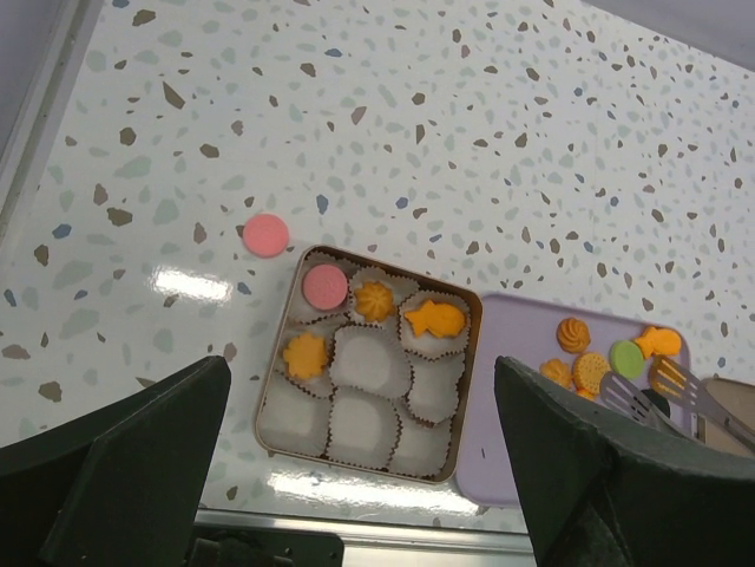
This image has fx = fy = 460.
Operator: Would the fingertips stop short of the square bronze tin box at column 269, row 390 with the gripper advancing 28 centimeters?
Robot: No.
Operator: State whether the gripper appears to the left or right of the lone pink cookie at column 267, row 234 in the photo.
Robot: Right.
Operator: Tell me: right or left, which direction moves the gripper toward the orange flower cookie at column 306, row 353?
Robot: Left.
